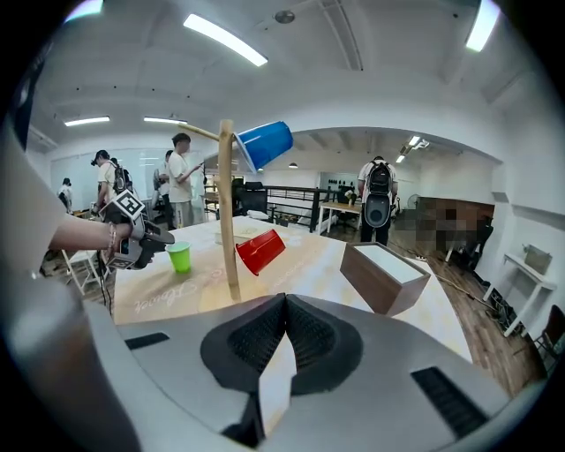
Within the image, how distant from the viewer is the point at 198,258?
0.41m

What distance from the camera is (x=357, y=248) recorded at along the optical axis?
36.2 centimetres

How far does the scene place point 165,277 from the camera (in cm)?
29.4

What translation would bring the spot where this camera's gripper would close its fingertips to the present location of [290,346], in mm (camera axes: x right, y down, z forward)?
(16, 147, 77)

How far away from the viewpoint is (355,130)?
6.745ft

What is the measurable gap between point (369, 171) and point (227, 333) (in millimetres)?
2193

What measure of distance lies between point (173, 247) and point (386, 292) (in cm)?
55.8

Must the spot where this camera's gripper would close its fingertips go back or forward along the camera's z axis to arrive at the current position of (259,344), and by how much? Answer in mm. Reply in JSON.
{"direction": "back", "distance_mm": 34}

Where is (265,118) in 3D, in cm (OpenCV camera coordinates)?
(-50.5, -284.7, 285.1)

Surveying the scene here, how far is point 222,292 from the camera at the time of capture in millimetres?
282

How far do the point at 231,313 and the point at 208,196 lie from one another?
3485 millimetres

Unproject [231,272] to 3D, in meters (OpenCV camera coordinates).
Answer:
(-0.100, 0.082, 0.236)

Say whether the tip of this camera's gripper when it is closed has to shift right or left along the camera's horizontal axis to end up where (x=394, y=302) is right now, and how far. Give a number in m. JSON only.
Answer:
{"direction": "right", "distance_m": 0.219}

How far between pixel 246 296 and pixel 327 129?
3084 mm

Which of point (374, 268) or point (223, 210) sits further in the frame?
point (374, 268)

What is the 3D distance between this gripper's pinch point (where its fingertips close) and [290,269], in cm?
30.7

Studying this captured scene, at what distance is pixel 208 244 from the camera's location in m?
0.53

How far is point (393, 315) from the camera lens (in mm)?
220

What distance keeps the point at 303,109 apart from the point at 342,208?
235.1 cm

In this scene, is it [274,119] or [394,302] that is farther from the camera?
[274,119]

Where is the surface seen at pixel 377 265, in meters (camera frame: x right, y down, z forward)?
(0.208, 0.082, 0.260)

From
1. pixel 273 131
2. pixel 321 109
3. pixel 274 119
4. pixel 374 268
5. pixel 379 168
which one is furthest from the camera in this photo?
pixel 274 119

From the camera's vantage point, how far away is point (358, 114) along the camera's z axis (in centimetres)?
181.8

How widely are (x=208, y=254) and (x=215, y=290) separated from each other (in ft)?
0.66

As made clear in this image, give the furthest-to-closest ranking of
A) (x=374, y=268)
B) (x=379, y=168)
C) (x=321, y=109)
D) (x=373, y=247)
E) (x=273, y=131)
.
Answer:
1. (x=321, y=109)
2. (x=379, y=168)
3. (x=373, y=247)
4. (x=374, y=268)
5. (x=273, y=131)

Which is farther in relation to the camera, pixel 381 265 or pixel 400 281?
pixel 381 265

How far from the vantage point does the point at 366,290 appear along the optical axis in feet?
0.91
